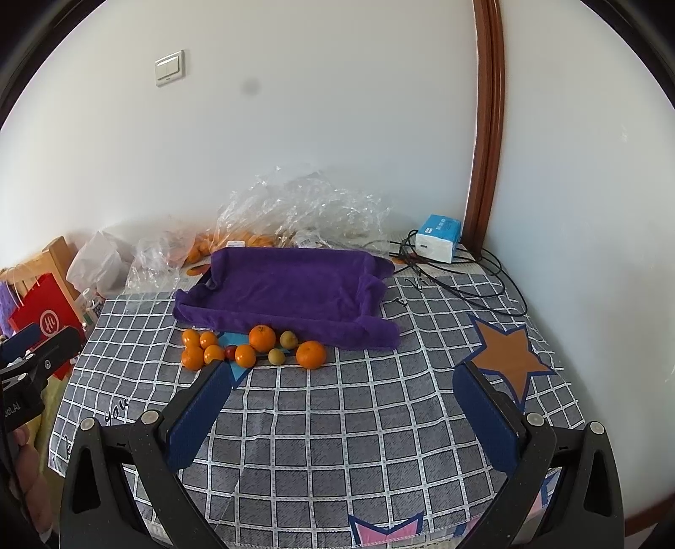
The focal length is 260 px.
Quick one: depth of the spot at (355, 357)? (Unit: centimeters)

~36.9 centimetres.

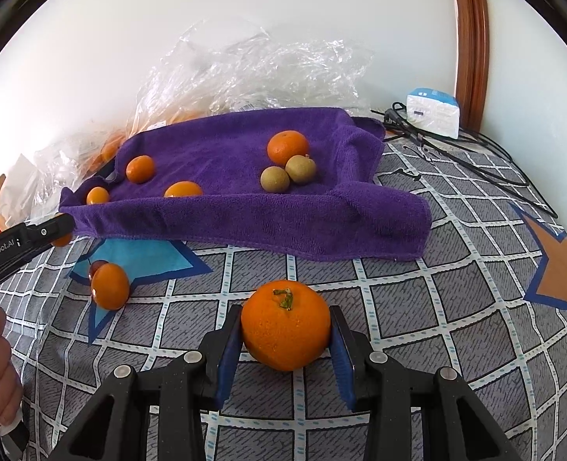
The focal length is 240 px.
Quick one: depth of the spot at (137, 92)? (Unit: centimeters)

~38.9 centimetres.

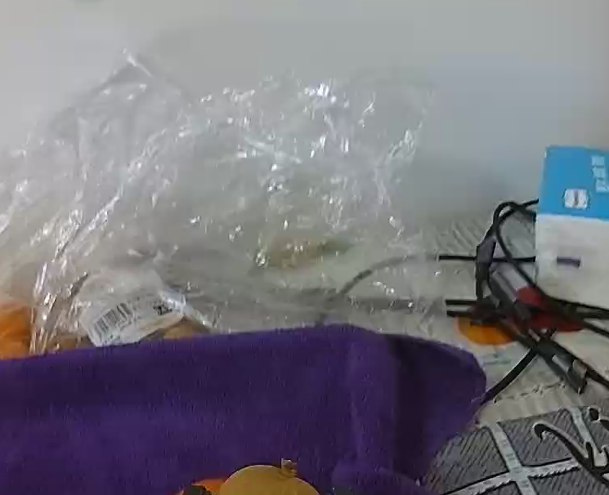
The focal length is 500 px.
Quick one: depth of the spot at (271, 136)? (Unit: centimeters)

~27.5 centimetres.

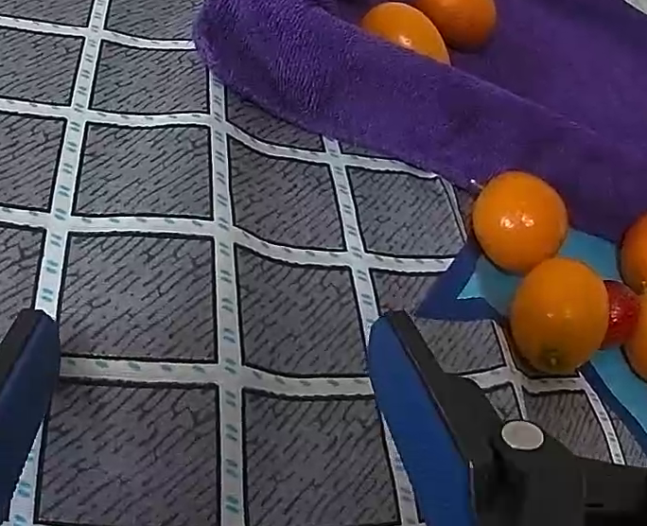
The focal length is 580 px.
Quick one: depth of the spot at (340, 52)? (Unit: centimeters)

~17.0 centimetres.

